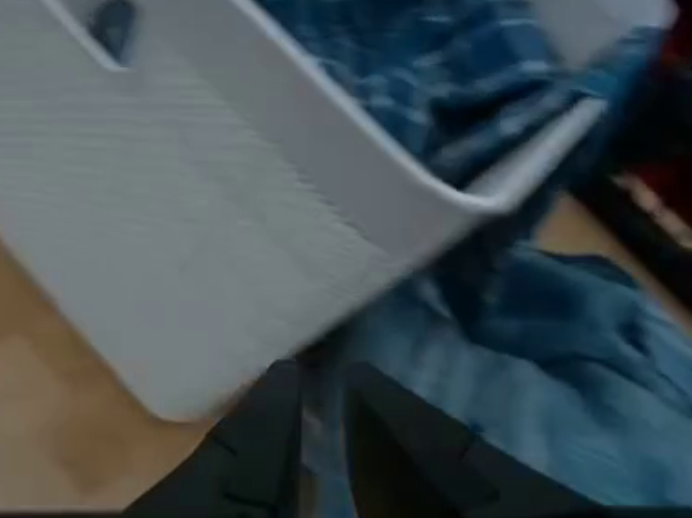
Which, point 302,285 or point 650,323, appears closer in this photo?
point 302,285

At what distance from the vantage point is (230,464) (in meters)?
0.06

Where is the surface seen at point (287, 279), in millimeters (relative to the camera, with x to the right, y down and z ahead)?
(-20, 7, 201)

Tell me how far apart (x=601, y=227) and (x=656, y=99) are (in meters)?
0.15

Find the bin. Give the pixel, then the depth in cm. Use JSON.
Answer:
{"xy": [176, 216], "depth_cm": 21.2}

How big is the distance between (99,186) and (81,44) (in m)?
0.06

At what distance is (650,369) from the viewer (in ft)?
1.14

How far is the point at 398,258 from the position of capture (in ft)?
0.57

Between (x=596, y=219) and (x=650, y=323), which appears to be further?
(x=596, y=219)

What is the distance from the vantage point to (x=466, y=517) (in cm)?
5.8

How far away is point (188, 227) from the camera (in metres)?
0.21

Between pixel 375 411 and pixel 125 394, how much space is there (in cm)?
24.9

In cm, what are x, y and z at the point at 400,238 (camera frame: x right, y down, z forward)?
(1.5, -0.6, 17.0)

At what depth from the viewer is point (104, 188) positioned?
226 millimetres

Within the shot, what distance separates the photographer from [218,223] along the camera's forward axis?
0.665 feet

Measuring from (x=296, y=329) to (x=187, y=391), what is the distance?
0.09m

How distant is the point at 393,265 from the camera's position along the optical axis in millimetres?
177

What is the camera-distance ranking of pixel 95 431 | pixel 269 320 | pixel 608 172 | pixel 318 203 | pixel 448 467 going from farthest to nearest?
pixel 608 172, pixel 95 431, pixel 269 320, pixel 318 203, pixel 448 467
